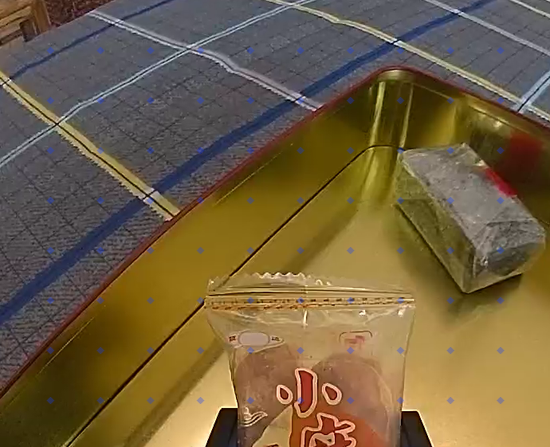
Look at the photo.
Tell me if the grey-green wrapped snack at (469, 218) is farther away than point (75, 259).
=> no
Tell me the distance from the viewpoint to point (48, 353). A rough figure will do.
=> 0.12 metres
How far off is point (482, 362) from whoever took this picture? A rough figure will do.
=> 0.17 metres
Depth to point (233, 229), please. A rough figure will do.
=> 0.18 metres
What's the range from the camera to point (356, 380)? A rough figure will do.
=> 0.10 metres
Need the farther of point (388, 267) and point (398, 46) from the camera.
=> point (398, 46)
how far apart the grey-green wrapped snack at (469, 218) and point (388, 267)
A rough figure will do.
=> 0.04 metres
